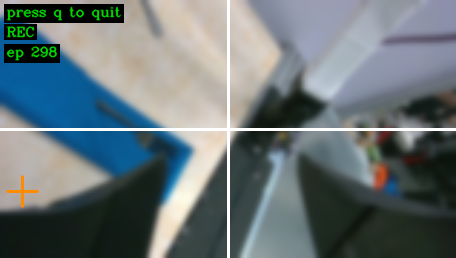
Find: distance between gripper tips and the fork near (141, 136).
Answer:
21.1 cm
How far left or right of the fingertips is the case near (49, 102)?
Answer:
19.7 cm left
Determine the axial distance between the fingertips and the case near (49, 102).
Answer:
10.0 cm
